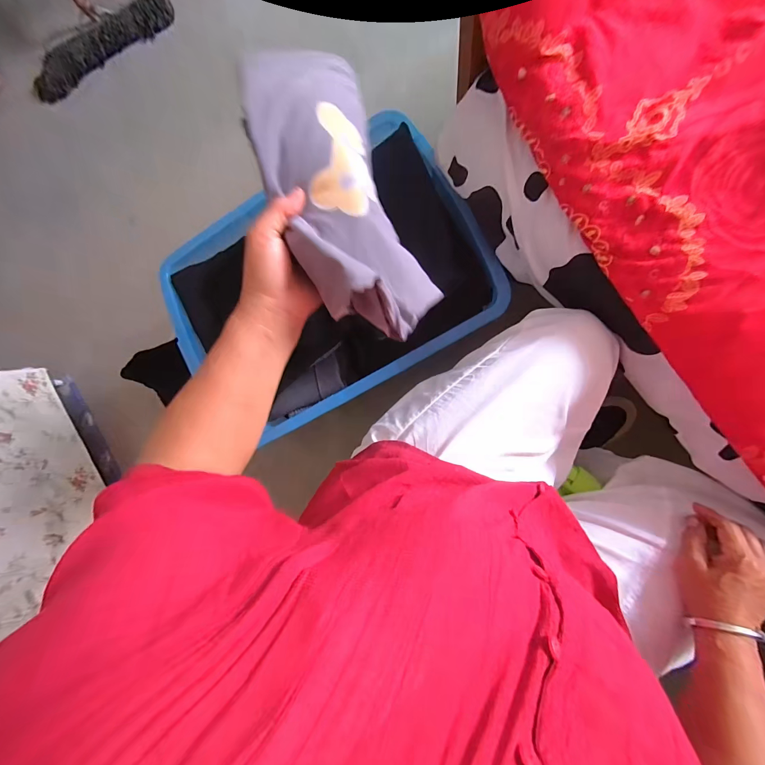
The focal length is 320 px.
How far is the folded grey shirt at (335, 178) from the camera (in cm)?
31.3
